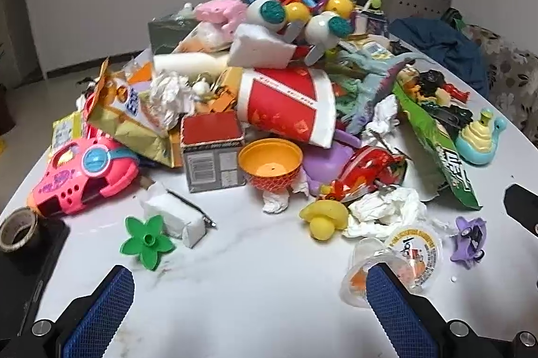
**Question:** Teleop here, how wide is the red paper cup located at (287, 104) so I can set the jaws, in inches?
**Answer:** That'd be about 3.3 in.

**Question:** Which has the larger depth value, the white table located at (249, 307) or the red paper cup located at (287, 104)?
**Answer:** The red paper cup lies farther out.

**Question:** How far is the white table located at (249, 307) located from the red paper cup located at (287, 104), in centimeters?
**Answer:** roughly 15.6 cm

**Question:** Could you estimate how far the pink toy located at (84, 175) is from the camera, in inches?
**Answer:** That's 8.8 in.

